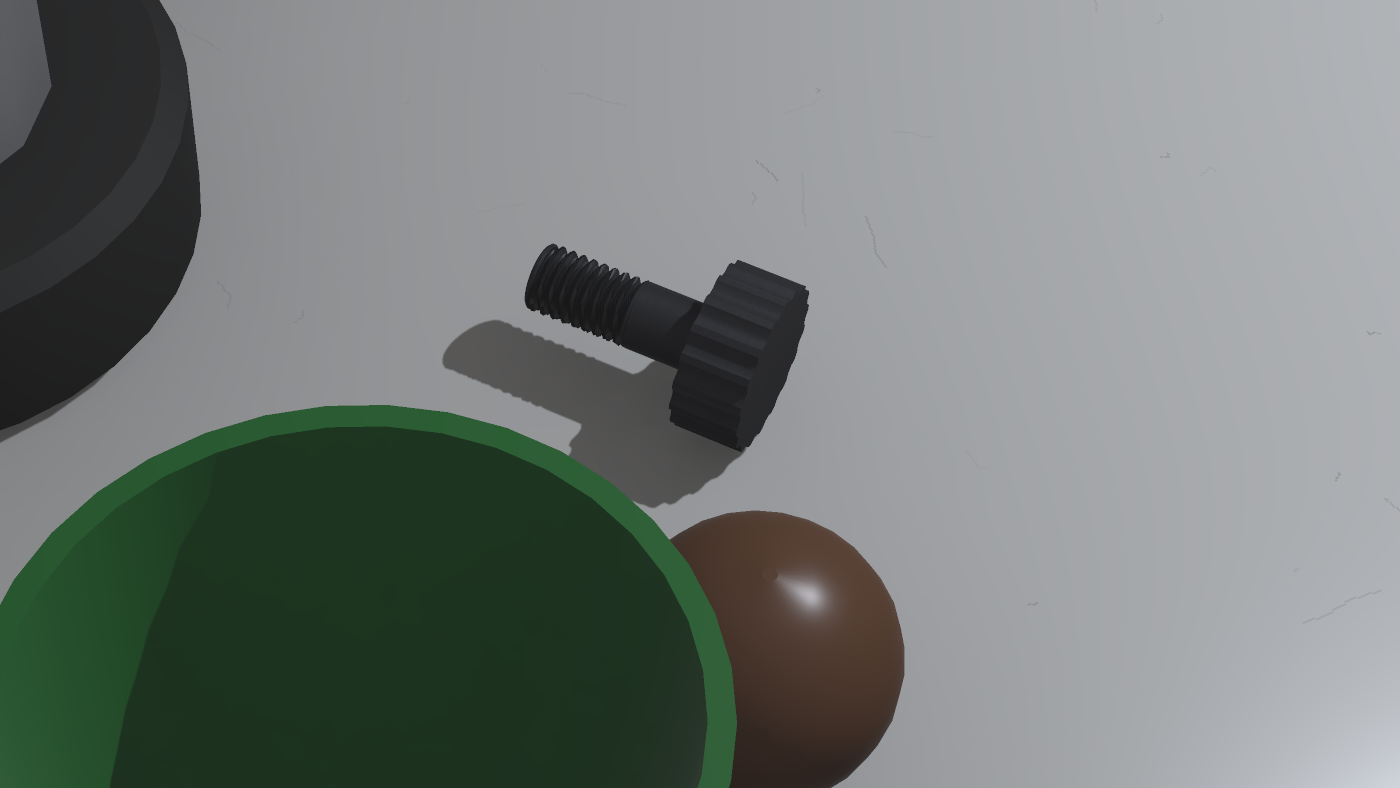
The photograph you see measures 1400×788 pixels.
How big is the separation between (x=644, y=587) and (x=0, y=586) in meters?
0.159

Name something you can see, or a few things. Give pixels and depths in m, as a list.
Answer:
- ball (798,645): 0.359 m

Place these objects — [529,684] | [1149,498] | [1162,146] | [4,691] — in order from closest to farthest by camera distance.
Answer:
1. [4,691]
2. [529,684]
3. [1149,498]
4. [1162,146]

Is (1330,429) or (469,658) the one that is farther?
(1330,429)

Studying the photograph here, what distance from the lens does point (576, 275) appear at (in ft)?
1.400

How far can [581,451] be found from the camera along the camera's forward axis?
428 mm

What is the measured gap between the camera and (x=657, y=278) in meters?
0.452

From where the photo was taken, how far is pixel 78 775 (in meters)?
0.289

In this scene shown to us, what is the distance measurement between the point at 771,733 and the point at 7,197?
148mm

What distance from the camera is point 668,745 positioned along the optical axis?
0.936ft

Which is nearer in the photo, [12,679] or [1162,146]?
[12,679]

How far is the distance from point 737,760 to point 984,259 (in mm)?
131

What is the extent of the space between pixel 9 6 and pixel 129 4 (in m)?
0.041

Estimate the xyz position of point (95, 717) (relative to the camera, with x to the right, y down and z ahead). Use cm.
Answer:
(-6.7, 3.6, 29.0)

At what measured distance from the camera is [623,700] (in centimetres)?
29.6

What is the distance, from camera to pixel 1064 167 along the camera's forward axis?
0.476 metres

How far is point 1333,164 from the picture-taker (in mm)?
481

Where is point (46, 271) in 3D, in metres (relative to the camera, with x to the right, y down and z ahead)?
(-0.100, -0.019, 0.401)
